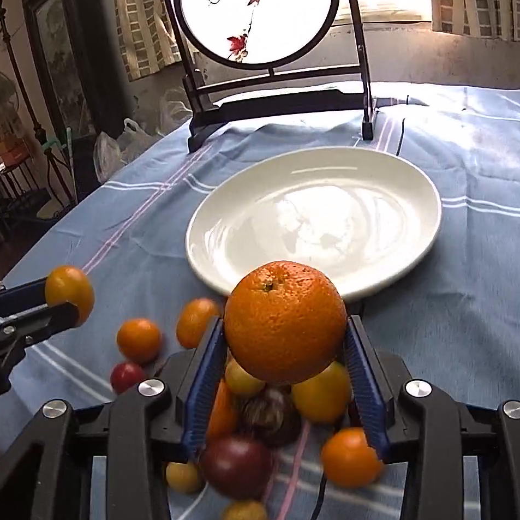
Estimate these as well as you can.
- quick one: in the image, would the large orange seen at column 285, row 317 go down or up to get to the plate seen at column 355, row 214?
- up
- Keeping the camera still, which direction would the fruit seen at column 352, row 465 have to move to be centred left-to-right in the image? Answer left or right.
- left
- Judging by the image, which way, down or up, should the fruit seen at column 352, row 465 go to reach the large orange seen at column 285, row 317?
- up
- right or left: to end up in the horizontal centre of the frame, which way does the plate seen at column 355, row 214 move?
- left
